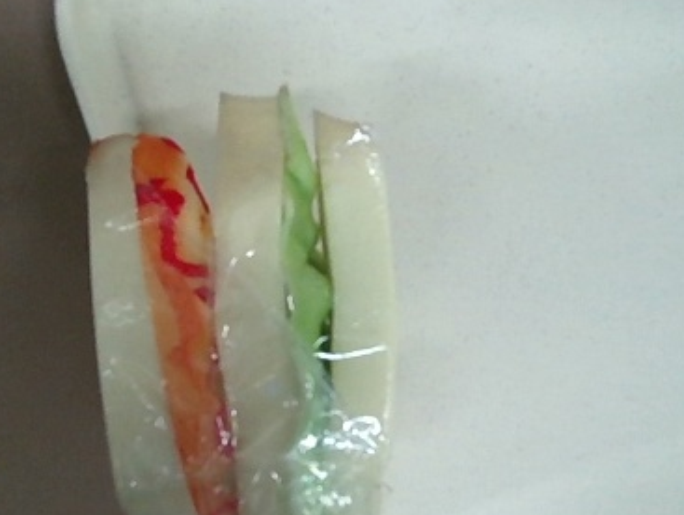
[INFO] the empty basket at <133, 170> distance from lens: not found
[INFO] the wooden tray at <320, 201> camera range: no wooden tray visible
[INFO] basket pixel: no basket in this image
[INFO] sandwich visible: true
